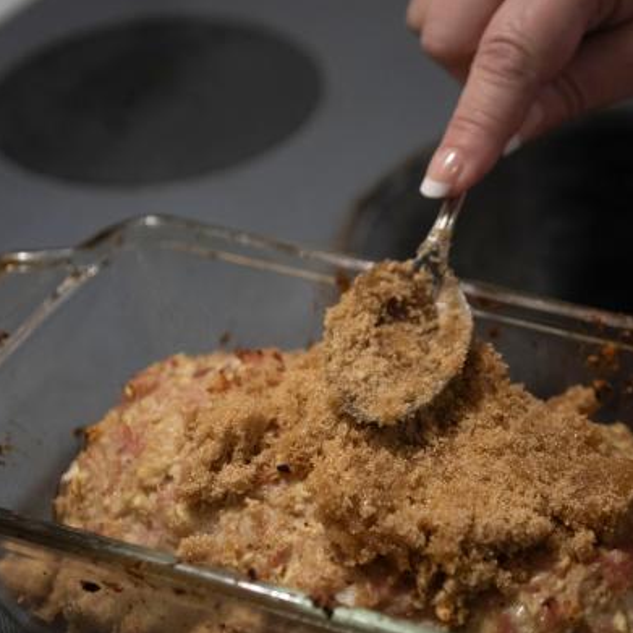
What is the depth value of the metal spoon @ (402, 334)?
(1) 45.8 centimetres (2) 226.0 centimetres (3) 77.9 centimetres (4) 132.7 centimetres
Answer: (1)
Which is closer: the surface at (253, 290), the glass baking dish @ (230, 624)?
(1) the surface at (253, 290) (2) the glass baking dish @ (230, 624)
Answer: (2)
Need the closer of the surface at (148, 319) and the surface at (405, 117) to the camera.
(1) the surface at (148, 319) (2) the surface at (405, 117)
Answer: (1)
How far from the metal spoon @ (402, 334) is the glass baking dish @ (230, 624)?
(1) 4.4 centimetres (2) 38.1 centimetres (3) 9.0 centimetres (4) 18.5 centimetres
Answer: (3)
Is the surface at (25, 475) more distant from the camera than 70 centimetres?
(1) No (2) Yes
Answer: (1)
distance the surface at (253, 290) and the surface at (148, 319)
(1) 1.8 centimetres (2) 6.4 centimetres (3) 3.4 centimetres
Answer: (3)
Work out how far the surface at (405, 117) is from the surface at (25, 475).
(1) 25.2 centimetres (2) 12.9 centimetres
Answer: (1)
